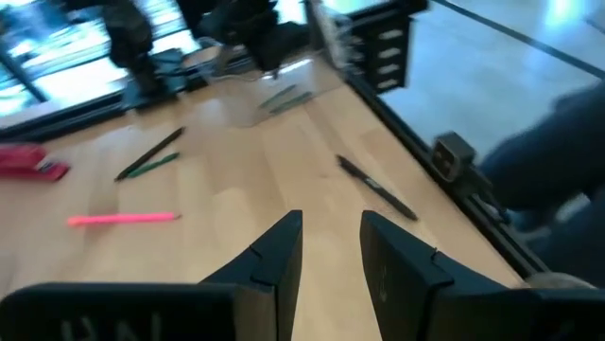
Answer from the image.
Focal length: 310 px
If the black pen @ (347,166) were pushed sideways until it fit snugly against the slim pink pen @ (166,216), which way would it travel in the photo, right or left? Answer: Left.
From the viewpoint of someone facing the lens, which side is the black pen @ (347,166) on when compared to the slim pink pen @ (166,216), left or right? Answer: Left.
